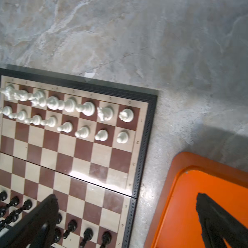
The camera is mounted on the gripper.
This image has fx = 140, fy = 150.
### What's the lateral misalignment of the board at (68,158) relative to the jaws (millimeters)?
Looks like 94 mm left.

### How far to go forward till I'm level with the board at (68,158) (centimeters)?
Something like 12.1 cm.

